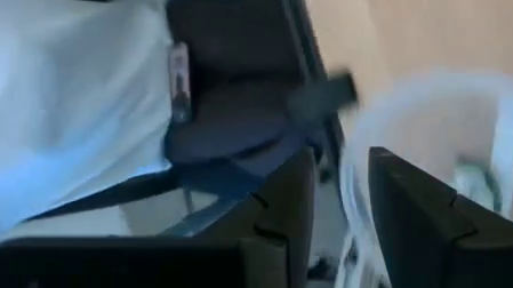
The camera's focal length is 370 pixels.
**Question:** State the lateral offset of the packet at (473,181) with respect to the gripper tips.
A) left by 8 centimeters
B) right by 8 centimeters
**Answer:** B) right by 8 centimeters

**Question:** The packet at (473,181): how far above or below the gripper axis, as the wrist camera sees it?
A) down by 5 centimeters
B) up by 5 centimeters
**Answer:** A) down by 5 centimeters

